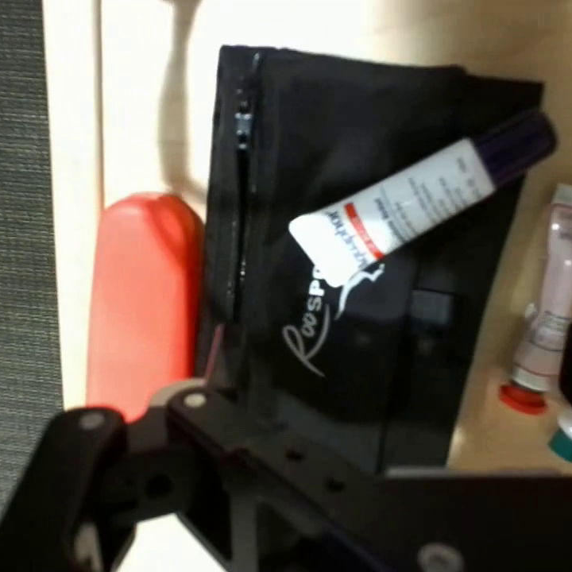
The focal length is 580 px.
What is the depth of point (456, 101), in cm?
18.0
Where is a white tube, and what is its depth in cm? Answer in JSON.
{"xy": [392, 206], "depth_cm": 18.0}
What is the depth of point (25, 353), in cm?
108.1
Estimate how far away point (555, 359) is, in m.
0.202
